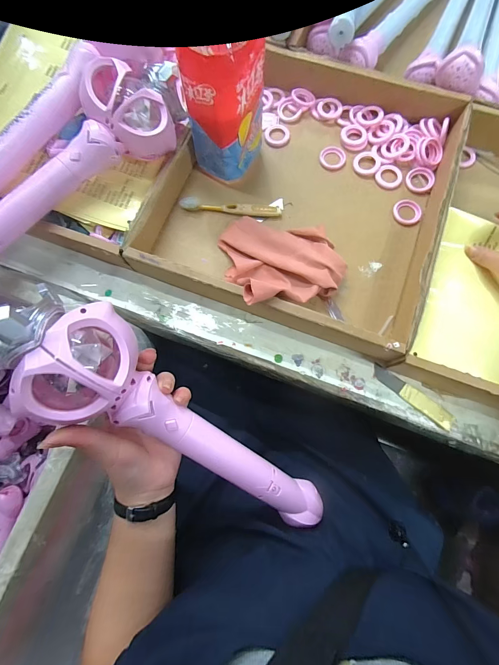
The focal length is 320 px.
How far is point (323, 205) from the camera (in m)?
0.393
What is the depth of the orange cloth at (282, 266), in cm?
39.8
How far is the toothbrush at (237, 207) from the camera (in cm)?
44.2
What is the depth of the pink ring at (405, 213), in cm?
44.4
